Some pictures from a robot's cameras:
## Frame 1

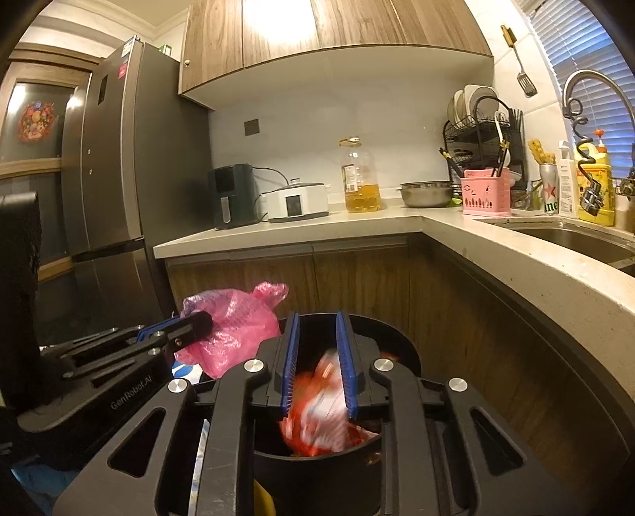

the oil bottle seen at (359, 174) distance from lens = 995 mm
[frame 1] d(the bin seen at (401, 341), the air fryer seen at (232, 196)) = 1026 mm
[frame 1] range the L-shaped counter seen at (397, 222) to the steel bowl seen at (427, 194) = 393 mm
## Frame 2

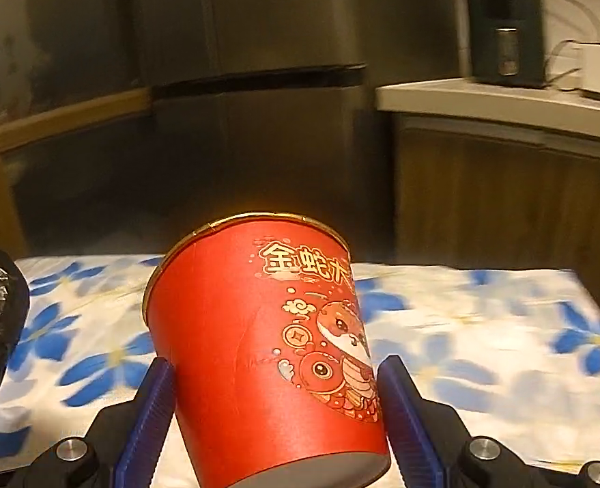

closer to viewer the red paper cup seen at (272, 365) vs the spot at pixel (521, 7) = the red paper cup seen at (272, 365)
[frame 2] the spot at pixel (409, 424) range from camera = 89 mm
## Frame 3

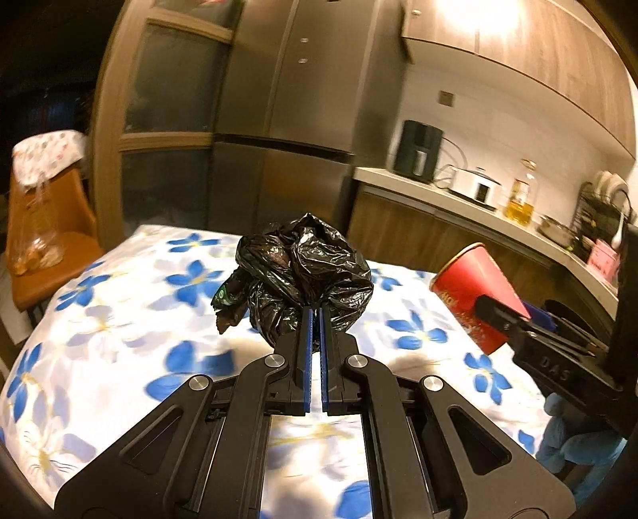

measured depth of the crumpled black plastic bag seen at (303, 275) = 141 mm
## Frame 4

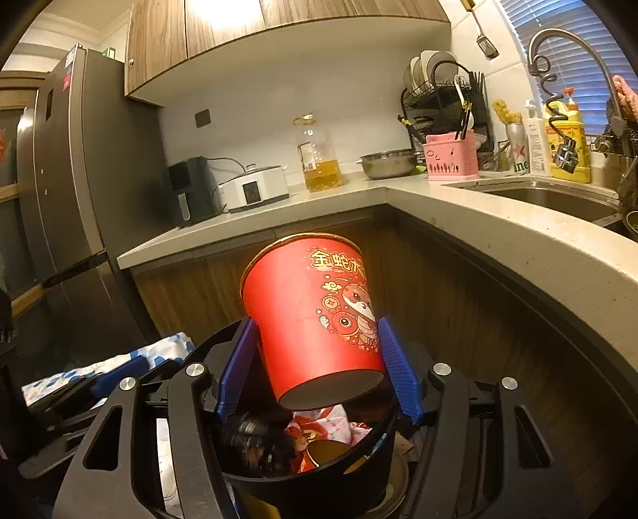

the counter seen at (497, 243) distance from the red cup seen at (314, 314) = 212 mm
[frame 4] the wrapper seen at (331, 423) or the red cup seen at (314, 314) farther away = the wrapper
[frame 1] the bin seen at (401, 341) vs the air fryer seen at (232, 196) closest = the bin
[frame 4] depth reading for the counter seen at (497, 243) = 202 mm
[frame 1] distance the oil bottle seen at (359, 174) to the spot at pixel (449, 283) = 644 mm
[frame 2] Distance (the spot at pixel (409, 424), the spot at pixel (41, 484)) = 79 mm
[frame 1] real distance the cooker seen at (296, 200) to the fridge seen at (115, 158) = 769 mm
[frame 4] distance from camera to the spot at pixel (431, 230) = 449 mm
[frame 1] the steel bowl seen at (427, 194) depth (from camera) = 942 mm
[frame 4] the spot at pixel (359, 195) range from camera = 659 mm
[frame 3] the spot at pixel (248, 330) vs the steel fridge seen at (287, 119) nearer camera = the spot at pixel (248, 330)
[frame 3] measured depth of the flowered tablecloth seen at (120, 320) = 206 mm
